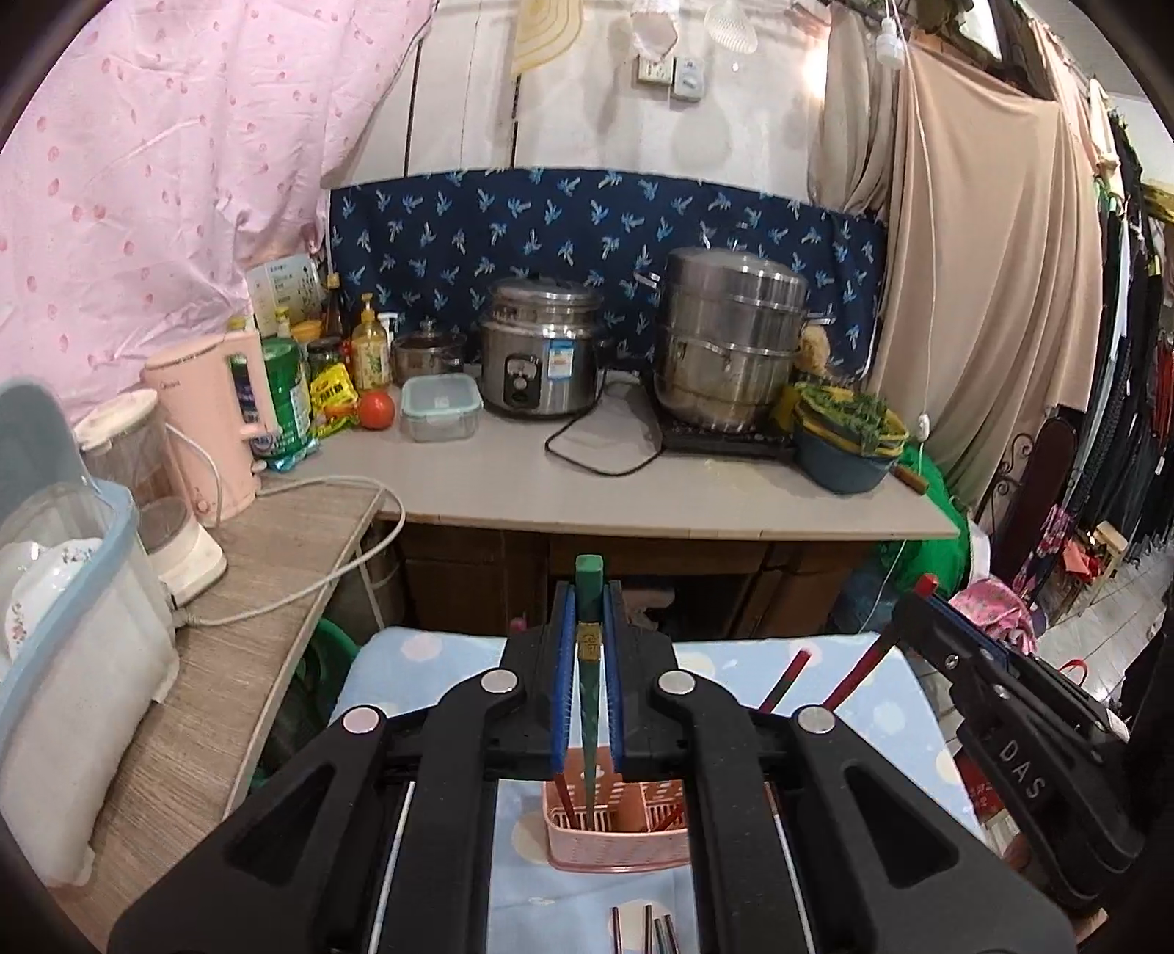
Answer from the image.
Of the two, the rice cooker at pixel x=539, y=360 and the blue dotted cloth at pixel x=434, y=660, which one is farther back? Answer: The rice cooker.
The rice cooker at pixel x=539, y=360 width? Answer: 22.6 centimeters.
the depth at the kitchen counter at pixel x=660, y=492? Answer: 70.8 centimeters.
How far back from the lens is the pink utensil basket at pixel x=624, y=843? Answer: 20.7 centimeters.
Nearer to camera: the steel steamer pot at pixel x=734, y=338, or the pink kettle at pixel x=213, y=410? Answer: The pink kettle.
